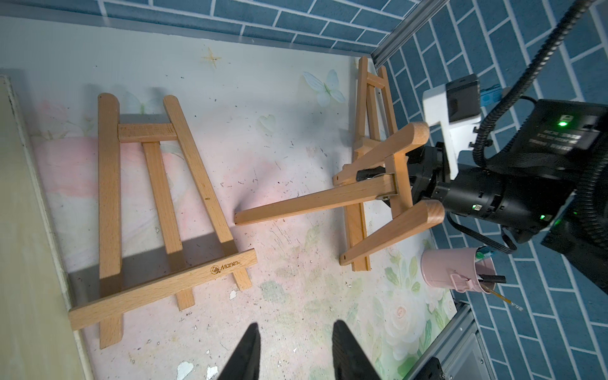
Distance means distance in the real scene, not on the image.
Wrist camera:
measured distance pixel x=444, y=302 to pixel x=226, y=69	0.73 meters
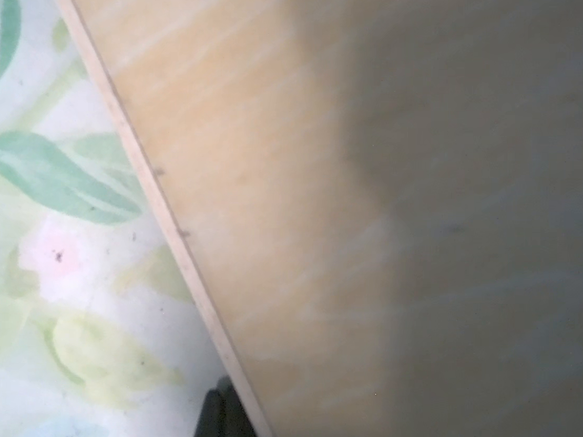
measured distance pixel x=206, y=288 to pixel x=102, y=16	0.06 meters
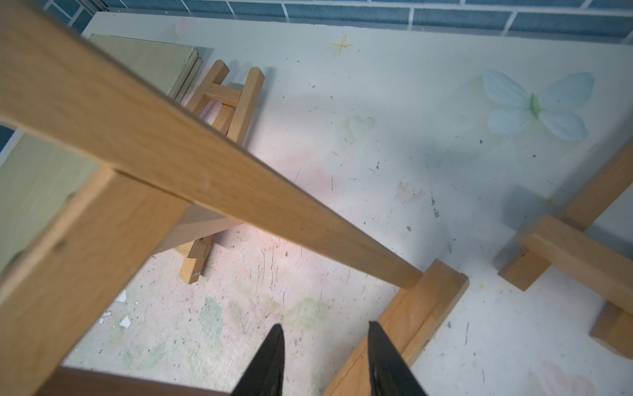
measured distance pixel x=144, y=16 to pixel x=455, y=60	0.64 meters
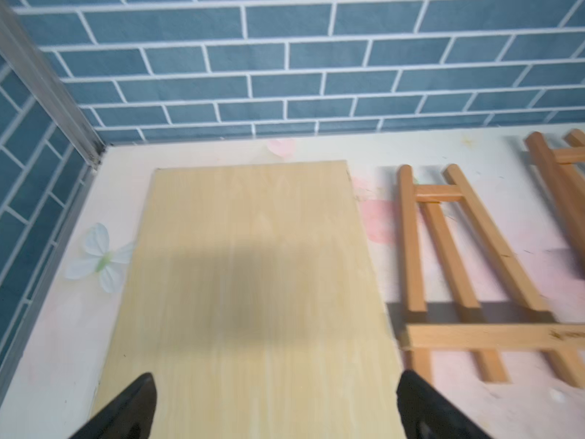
measured distance pixel x=417, y=111 to pixel x=54, y=278	0.63 meters
